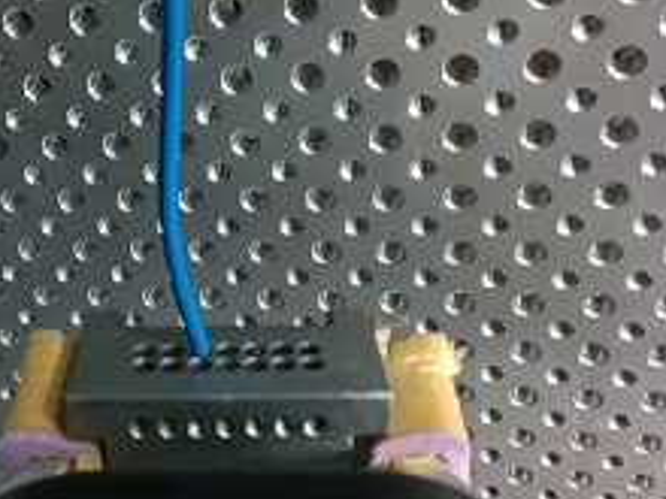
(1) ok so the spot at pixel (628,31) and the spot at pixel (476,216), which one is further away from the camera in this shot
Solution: spot at pixel (476,216)
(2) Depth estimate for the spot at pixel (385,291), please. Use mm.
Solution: 293
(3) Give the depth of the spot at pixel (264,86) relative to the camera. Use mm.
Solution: 252
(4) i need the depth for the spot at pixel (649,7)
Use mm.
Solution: 230
